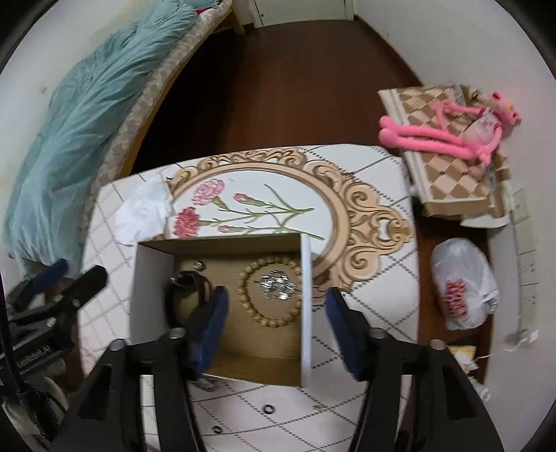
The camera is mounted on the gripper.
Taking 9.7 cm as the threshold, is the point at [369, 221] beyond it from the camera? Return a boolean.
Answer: True
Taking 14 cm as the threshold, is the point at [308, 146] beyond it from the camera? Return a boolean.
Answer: True
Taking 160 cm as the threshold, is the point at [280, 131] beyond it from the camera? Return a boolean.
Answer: False
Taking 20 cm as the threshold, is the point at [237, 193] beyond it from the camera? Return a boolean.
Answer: True
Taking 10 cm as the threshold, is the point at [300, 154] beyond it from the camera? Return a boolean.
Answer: True
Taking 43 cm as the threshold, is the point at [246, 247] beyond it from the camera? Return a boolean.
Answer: False
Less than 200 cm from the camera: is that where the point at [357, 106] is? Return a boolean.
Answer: True
